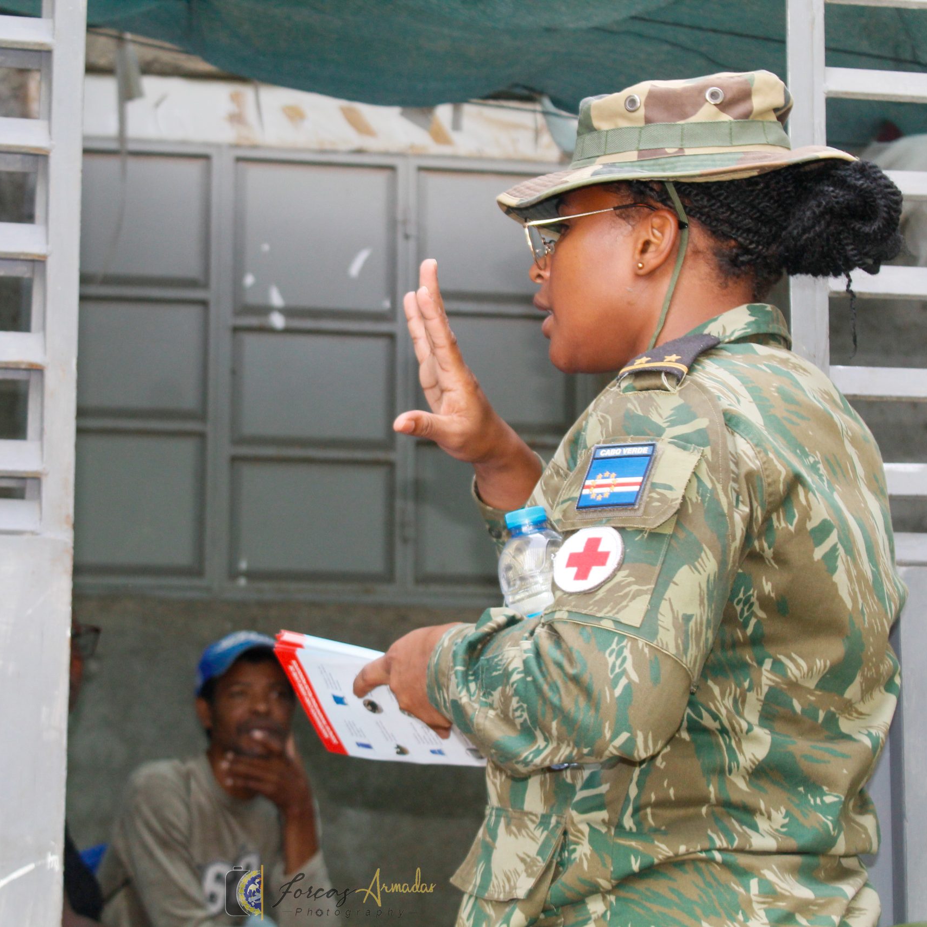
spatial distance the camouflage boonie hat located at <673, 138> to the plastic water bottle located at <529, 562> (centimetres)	41.7
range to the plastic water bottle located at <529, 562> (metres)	1.812
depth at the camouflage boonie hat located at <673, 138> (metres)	1.803
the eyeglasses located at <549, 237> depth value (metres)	1.892
